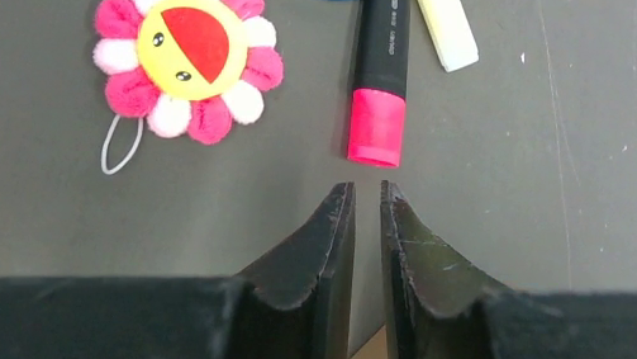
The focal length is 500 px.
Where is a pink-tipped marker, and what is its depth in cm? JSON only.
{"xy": [379, 67], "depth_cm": 23.2}
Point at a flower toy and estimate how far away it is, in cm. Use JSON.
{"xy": [189, 65], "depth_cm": 18.5}
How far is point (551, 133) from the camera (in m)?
0.312
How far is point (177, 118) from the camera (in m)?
0.186
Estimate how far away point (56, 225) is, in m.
0.171
